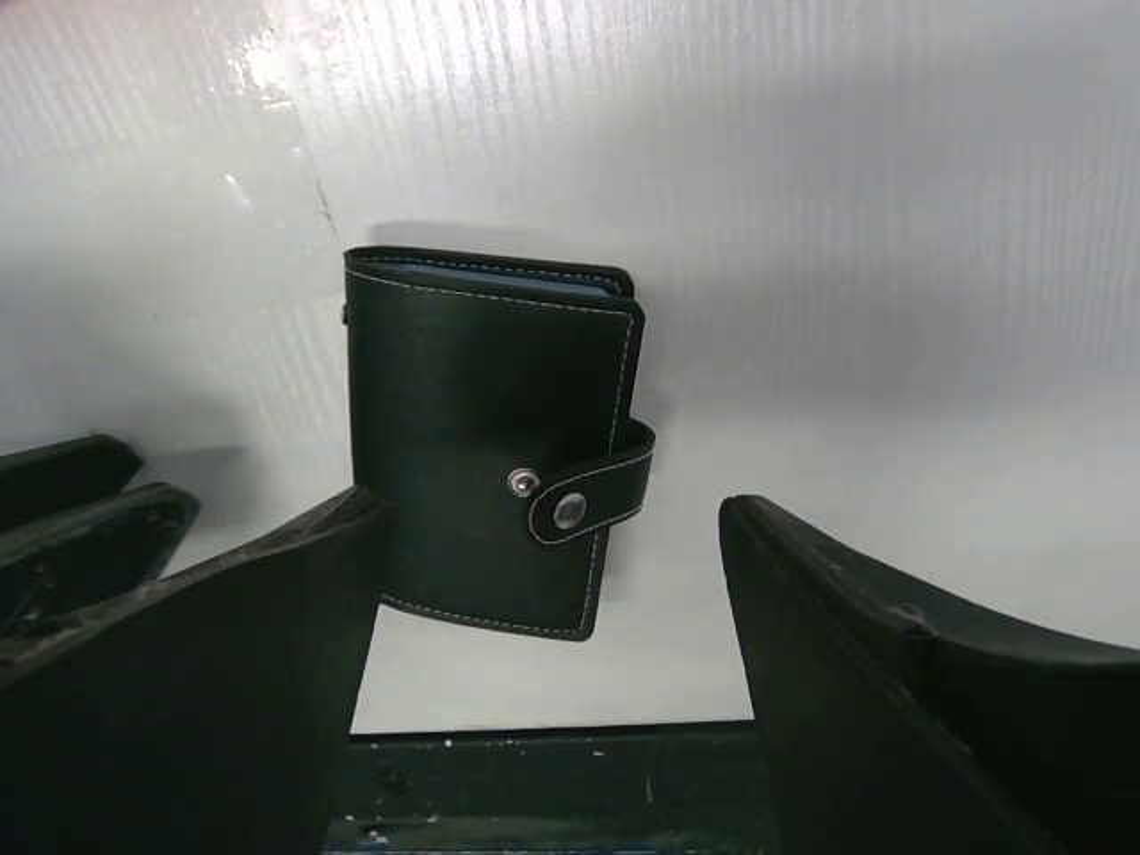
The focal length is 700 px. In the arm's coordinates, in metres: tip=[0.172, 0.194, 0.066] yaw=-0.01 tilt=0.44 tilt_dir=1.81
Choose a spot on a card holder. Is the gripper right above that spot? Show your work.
Card holder: pixel (492, 366)
Going straight down, the gripper lands at: (582, 437)
Error right in the picture ≈ -0.023 m
Error up in the picture ≈ 0.019 m
Picture right, in the arm's axes = (cos(yaw), sin(yaw)) = (cos(-0.01), sin(-0.01)) = (1.000, -0.010)
Picture up, in the arm's axes = (-sin(yaw), cos(yaw)) = (0.010, 1.000)
Move = error right × picture right + error up × picture up = -0.023 × (1.000, -0.010) + 0.019 × (0.010, 1.000) = (-0.023, 0.019) m
Goal = tip + move = (0.172, 0.194) + (-0.023, 0.019) = (0.149, 0.213) m
Distance to move = √((-0.023)² + 0.019²) = 0.030 m
Lined up (within 0.02 m)? 0.030 ≥ 0.02, so no
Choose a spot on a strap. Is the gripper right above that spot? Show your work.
Strap: pixel (595, 494)
Going straight down, the gripper lands at: (582, 437)
Error right in the picture ≈ 0.005 m
Error up in the picture ≈ -0.012 m
Picture right, in the arm's axes = (cos(yaw), sin(yaw)) = (cos(-0.01), sin(-0.01)) = (1.000, -0.010)
Picture up, in the arm's axes = (-sin(yaw), cos(yaw)) = (0.010, 1.000)
Move = error right × picture right + error up × picture up = 0.005 × (1.000, -0.010) + (-0.012) × (0.010, 1.000) = (0.005, -0.012) m
Goal = tip + move = (0.172, 0.194) + (0.005, -0.012) = (0.177, 0.182) m
Distance to move = √(0.005² + (-0.012)²) = 0.013 m
Lined up (within 0.02 m)? 0.013 < 0.02, so yes
